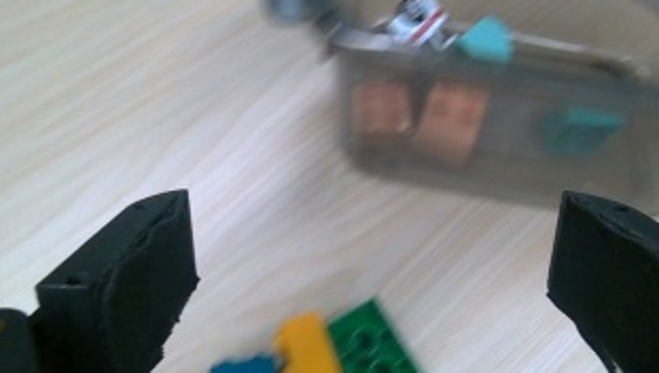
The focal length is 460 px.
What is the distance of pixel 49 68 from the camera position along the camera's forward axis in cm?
29.9

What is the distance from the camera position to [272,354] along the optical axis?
0.22 m

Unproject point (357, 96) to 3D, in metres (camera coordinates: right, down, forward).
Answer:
(0.012, -0.038, 0.196)

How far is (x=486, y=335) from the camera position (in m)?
0.24

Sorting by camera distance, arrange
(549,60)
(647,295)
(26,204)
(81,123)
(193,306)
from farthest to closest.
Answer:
(549,60) > (81,123) > (26,204) > (193,306) > (647,295)

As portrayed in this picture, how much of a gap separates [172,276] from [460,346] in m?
0.19

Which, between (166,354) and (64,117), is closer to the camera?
(166,354)

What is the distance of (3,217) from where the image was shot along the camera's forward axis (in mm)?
258

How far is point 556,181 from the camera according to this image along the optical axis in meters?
0.23

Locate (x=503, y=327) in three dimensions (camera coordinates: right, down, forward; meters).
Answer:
(0.093, 0.075, 0.242)

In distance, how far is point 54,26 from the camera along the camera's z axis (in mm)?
314

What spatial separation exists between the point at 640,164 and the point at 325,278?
0.522ft

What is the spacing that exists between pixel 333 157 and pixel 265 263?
0.247ft

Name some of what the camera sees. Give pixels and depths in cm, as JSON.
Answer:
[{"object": "green brick", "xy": [371, 354], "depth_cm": 21.7}, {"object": "bin", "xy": [541, 138], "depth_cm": 19.2}]

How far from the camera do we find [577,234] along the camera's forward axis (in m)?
0.09

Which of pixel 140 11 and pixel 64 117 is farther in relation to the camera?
pixel 140 11

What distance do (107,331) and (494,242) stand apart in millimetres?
233

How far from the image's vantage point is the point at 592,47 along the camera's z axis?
0.32m
